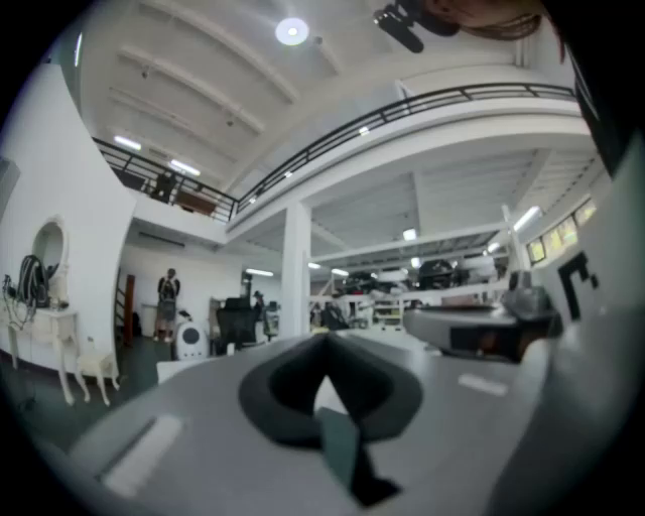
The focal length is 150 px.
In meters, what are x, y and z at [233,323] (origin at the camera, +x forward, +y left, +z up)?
(1.546, 1.060, -0.781)

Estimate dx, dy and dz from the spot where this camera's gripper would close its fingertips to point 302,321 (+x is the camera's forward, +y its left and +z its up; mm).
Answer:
(1433, 230, -649)

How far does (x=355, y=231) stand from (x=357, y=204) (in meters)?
0.965

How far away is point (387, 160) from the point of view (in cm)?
125.1

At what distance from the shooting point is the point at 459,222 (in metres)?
2.356

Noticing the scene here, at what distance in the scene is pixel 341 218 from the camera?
2722 millimetres

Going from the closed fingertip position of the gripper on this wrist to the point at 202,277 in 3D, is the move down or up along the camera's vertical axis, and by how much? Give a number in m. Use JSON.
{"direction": "down", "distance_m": 0.519}

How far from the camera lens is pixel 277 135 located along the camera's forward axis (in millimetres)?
3152

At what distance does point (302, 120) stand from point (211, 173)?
4335 millimetres

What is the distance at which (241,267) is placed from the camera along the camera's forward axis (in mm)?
4579

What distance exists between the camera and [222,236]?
3152 millimetres

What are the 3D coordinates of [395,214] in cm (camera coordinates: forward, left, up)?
(251.2, -129.0, 76.5)

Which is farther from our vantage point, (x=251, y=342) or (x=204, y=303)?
(x=204, y=303)

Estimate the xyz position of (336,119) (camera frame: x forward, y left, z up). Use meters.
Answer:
(2.809, -0.293, 3.208)

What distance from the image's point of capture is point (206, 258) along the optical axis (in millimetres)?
3648

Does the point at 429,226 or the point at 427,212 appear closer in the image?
the point at 427,212

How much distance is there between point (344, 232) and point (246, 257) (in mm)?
3590

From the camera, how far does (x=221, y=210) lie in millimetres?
3480

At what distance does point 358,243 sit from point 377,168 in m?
2.601

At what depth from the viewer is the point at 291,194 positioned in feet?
6.528

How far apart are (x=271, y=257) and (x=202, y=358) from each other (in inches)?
156.92

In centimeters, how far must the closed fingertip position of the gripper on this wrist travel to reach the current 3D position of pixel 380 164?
160.9

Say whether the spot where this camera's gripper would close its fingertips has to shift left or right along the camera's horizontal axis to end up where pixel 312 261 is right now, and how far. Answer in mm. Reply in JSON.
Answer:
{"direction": "left", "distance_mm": 122}

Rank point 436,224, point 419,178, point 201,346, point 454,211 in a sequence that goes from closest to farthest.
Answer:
point 201,346 → point 419,178 → point 454,211 → point 436,224

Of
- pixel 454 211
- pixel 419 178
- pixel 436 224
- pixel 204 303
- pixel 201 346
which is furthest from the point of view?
pixel 204 303

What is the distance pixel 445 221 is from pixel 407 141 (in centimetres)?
200.8
